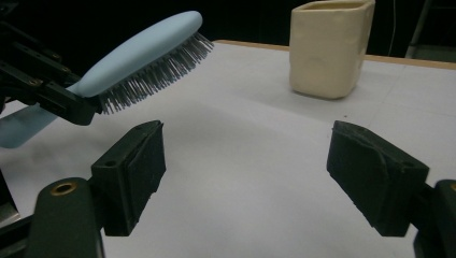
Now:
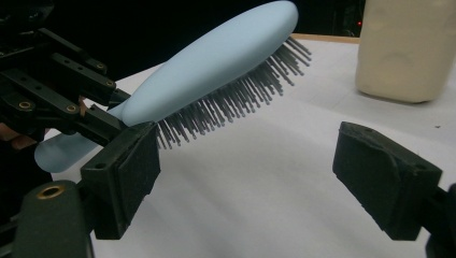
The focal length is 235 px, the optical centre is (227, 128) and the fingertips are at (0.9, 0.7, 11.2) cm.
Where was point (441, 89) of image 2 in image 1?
[350, 88]
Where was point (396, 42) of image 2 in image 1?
[314, 49]
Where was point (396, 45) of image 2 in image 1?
[314, 51]
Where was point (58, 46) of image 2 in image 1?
[18, 37]
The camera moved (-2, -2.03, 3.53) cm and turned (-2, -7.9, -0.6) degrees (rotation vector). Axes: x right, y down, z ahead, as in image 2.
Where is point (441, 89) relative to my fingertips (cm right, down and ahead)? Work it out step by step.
In image 1: (350, 88)
Lens distortion: small
Corrected for the turn = (350, 88) rotated by (2, 7.9, 0.6) degrees = (396, 77)
Disparity in x = 396 - 441 = -45 px
Pixels from centre = 396 - 227 = 169 px
Depth = (focal length × move right - pixels from centre × move ahead) / disparity = (235 × (-2) - 169 × 3.53) / (-45) = (-470 - 596.57) / (-45) = -1066.57 / (-45) = 23.7 cm
Right of the camera ≈ 21.8 cm
Down from the camera ≈ -4.0 cm
Offset = (right, down, depth) - fingertips = (21.8, -4.0, 23.7) - (0.9, 0.7, 11.2) = (20.9, -4.7, 12.5) cm
Is that point where the fingertips would close? no
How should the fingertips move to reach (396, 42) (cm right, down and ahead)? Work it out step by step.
In image 1: (314, 49)
Lens distortion: small
Corrected for the turn = (314, 49) rotated by (2, 7.9, 0.6) degrees = (355, 35)
Disparity in x = 355 - 396 = -41 px
Pixels from centre = 355 - 227 = 128 px
Depth = (focal length × move right - pixels from centre × move ahead) / disparity = (235 × (-2) - 128 × 3.53) / (-41) = (-470 - 451.84) / (-41) = -921.84 / (-41) = 22.5 cm
Right of the camera ≈ 16.4 cm
Down from the camera ≈ -8.4 cm
Offset = (right, down, depth) - fingertips = (16.4, -8.4, 22.5) - (0.9, 0.7, 11.2) = (15.5, -9.1, 11.3) cm
Is that point where the fingertips would close? no
